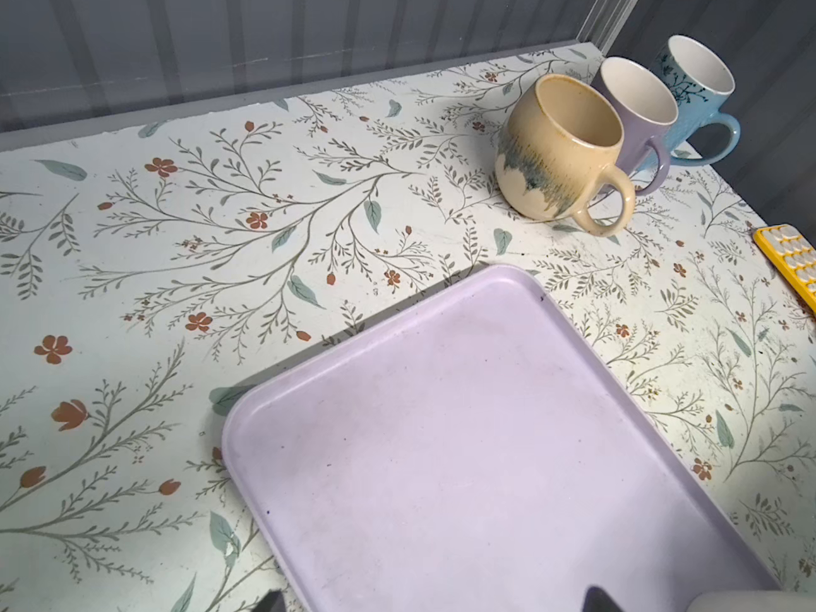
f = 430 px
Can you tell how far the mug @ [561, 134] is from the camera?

I'd estimate 330 mm.

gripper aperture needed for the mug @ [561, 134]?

98 mm

